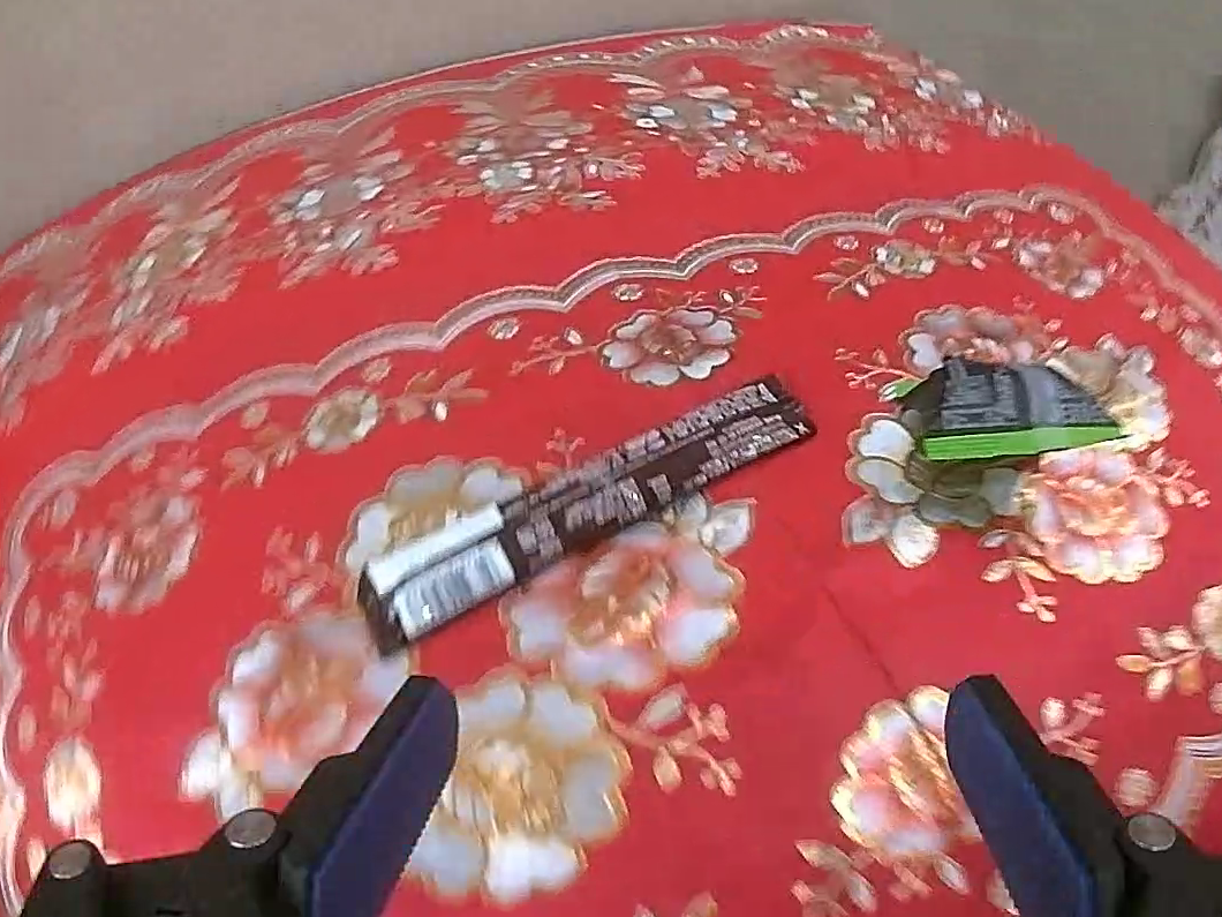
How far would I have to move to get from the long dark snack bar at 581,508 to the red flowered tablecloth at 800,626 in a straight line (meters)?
0.068 m
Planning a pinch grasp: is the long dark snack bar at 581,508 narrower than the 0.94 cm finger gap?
no
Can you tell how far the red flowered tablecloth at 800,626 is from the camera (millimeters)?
185 mm
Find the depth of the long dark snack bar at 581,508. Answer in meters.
0.193 m
